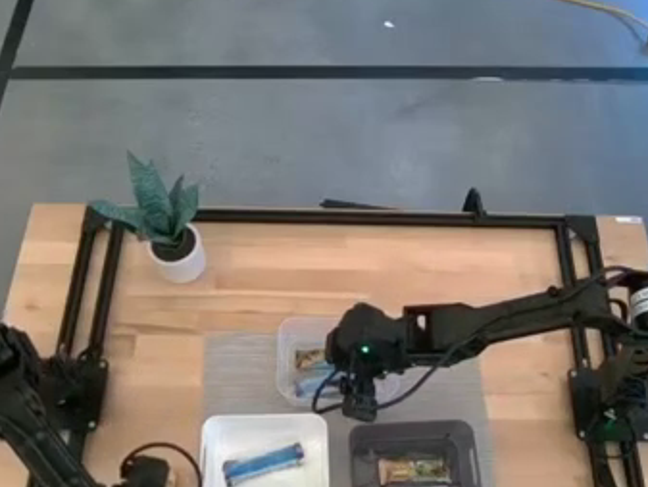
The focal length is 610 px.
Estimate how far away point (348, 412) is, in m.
0.895
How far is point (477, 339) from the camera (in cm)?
77.9
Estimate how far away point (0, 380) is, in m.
0.679
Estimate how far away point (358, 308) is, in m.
0.827
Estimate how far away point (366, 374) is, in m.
0.924
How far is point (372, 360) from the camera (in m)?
0.887
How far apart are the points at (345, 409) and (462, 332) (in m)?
0.219
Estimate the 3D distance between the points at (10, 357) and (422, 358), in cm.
49.0
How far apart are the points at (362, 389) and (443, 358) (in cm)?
16.6
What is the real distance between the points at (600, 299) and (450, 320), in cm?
18.3
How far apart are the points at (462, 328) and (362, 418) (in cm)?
22.0
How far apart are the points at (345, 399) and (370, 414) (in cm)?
4.4
